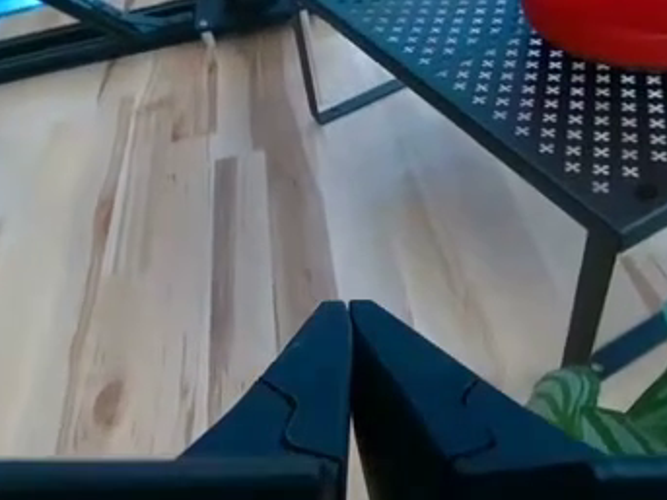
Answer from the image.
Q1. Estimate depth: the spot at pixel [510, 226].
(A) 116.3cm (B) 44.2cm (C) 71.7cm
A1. B

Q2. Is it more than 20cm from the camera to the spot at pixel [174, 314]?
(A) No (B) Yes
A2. B

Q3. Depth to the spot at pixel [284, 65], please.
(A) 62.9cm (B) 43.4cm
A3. A

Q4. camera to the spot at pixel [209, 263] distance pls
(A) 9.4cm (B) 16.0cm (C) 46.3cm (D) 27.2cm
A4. C

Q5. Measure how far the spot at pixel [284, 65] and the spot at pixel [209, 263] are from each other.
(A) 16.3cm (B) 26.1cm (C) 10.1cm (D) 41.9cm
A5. B

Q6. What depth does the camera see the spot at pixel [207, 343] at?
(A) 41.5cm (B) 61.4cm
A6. A

